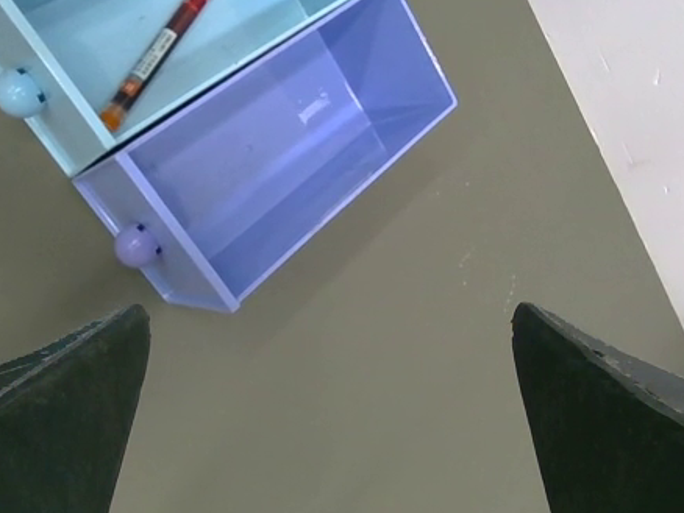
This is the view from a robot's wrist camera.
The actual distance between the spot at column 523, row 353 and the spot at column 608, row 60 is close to 39.1 centimetres.
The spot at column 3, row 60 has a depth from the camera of 24.5 centimetres.
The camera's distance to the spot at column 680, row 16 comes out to 40.2 centimetres.
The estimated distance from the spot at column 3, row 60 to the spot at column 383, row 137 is 18.7 centimetres.
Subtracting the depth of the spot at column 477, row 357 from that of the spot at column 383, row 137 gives -7.7 centimetres.
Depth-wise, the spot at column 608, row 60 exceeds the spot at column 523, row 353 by 31.4 centimetres.
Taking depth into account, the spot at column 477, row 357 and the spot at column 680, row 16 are 26.8 centimetres apart.
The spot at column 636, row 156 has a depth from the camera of 48.8 centimetres.
